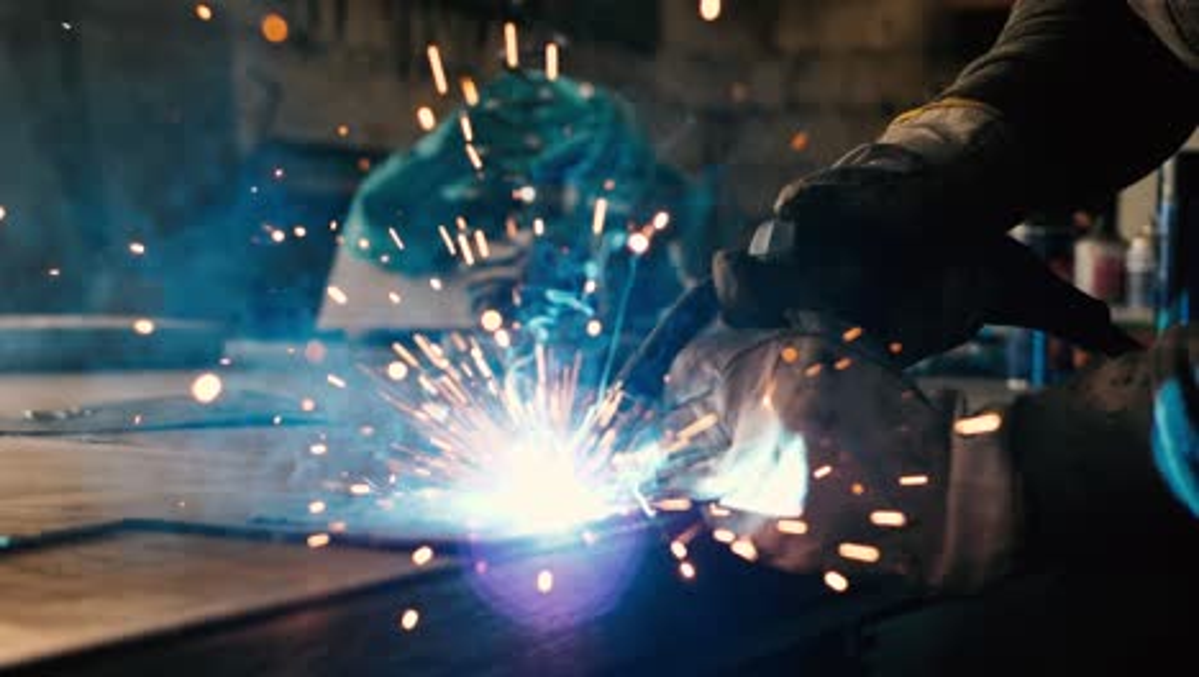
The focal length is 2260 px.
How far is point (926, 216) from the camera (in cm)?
194.0
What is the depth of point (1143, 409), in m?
1.766
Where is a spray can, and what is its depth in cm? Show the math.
Location: (1141, 273)
Edge pixels: (1138, 311), (1146, 226)
Span in the image = sqrt((1146 - 1138)^2 + (311 - 226)^2) = 85 px
Physical span ≈ 13.0 cm
Distance = focal length * physical span / span in the image = 2260 * 13.0 / 85 = 345.6 cm
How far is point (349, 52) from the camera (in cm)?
496.4
